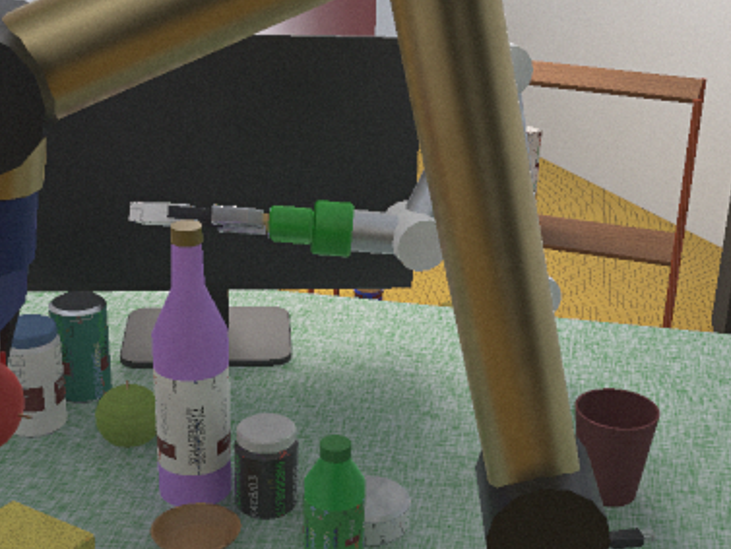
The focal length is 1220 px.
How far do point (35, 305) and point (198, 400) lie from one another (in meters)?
0.588

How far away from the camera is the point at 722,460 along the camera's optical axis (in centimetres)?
139.1

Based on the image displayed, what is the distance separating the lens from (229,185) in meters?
1.567

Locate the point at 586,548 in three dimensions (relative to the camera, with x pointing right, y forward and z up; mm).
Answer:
(179, 973, -221)

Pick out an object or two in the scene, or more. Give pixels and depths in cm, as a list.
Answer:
- bottle (334, 515): 113.9 cm
- jar (266, 466): 123.5 cm
- bowl (194, 530): 124.0 cm
- sponge (28, 546): 117.5 cm

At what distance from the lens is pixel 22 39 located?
827 mm

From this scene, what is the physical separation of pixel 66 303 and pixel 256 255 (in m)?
0.265

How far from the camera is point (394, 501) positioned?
4.066 ft

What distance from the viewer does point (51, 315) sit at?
4.751 feet

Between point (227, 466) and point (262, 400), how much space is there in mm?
212

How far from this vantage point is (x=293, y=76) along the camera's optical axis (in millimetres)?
1519

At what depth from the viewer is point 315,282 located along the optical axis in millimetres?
1630

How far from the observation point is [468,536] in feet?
4.084

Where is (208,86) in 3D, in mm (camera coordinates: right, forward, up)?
(-192, 1516, 230)
